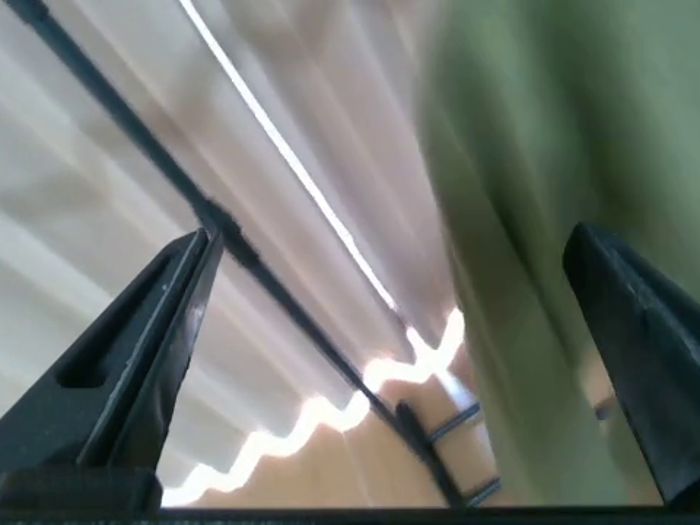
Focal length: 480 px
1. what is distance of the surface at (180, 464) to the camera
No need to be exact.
roughly 121 cm
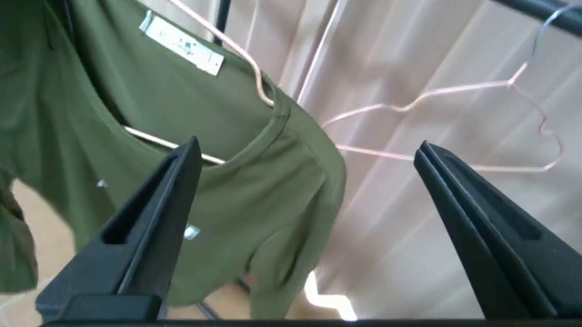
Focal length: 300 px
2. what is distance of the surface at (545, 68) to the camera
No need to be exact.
roughly 54 cm
